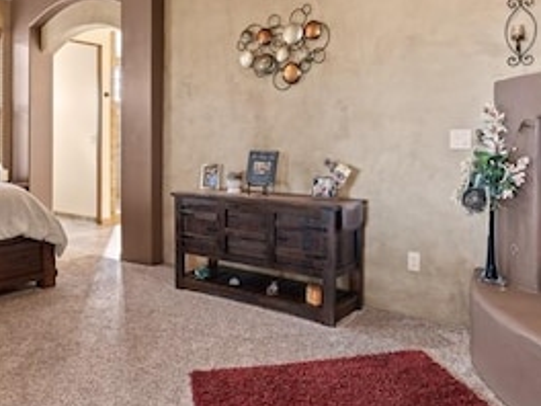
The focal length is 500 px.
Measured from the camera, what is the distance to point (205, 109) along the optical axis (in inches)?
172

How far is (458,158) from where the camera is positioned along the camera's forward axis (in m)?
3.19

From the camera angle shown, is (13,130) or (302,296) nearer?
(302,296)

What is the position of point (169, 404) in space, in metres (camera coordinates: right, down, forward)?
(-0.45, 0.87, 2.33)

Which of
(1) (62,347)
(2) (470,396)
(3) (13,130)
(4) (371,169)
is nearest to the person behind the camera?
(2) (470,396)

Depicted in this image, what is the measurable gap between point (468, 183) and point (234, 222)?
1.71 metres

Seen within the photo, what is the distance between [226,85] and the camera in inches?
166

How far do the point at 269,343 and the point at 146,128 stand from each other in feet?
8.02

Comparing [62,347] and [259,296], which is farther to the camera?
[259,296]

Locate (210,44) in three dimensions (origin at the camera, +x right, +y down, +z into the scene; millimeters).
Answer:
(-539, -1424, 4253)

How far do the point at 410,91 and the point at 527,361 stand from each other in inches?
71.2

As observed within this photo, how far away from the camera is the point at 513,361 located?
225 cm

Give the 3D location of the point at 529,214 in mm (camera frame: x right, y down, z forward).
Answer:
(1291, 36, 2553)

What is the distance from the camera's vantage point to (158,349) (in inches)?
115

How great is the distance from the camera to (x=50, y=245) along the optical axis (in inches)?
160

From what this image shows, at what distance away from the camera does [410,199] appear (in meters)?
3.40

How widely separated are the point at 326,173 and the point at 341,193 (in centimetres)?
19

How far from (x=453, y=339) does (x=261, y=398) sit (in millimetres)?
1325

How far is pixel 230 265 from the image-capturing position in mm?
4315

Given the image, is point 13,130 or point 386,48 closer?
point 386,48

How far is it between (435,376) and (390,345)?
0.43 m

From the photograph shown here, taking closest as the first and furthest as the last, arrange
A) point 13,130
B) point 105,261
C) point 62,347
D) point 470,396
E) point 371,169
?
point 470,396 → point 62,347 → point 371,169 → point 105,261 → point 13,130

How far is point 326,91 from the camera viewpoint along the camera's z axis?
145 inches
